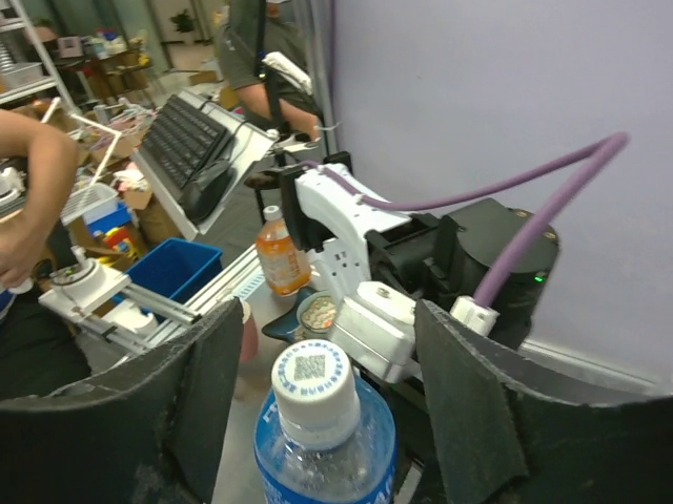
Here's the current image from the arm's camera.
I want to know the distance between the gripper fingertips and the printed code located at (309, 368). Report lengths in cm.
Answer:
About 2.2 centimetres from the printed code located at (309, 368).
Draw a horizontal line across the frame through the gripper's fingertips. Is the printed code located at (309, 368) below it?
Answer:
Yes.
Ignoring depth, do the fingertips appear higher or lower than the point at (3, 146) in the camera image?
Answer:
In the camera image, the fingertips appear lower than the point at (3, 146).
